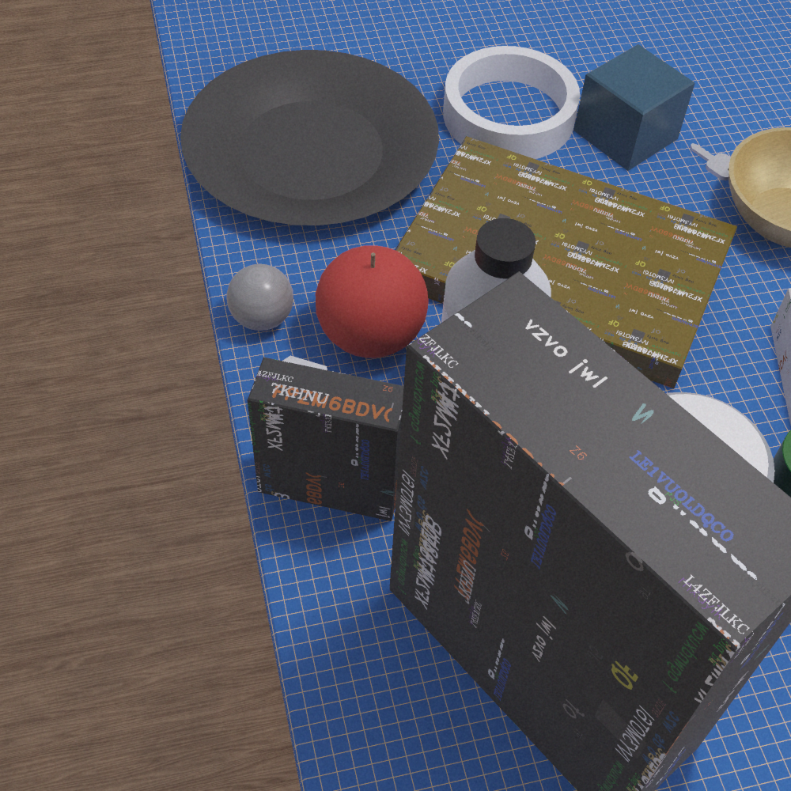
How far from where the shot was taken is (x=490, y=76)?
0.843 metres

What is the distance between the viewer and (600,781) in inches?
20.46

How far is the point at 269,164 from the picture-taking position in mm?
784

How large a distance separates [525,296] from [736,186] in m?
0.345

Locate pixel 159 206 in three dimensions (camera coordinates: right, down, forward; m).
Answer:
(-0.418, -0.335, 2.052)

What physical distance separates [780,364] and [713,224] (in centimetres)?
10.4

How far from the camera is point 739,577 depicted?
386 millimetres

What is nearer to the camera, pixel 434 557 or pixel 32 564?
pixel 434 557

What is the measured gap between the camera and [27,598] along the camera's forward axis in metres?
1.605

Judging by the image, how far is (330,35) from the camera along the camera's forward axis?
873 mm

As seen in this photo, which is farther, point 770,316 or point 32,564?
point 32,564

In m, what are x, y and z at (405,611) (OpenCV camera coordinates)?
(0.005, 0.112, 0.600)

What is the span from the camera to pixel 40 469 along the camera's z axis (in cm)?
172.7

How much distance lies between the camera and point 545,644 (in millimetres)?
486

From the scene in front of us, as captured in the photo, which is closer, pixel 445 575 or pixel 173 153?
pixel 445 575

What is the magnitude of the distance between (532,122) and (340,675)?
17.04 inches

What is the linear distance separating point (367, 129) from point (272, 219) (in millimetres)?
120
